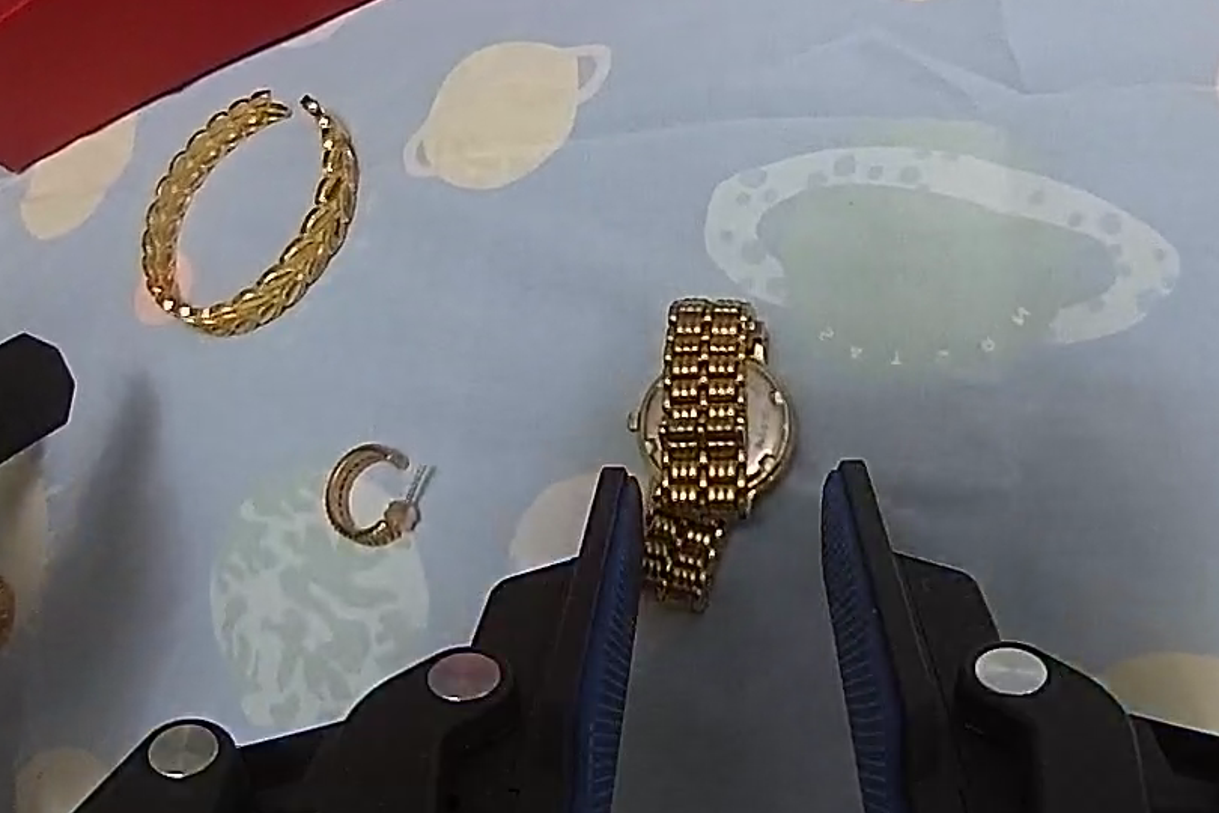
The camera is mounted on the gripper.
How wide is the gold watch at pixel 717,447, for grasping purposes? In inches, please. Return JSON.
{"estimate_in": 0.9}
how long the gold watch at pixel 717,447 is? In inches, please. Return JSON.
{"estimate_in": 1.8}
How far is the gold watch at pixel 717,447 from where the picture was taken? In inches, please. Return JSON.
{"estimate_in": 5.0}
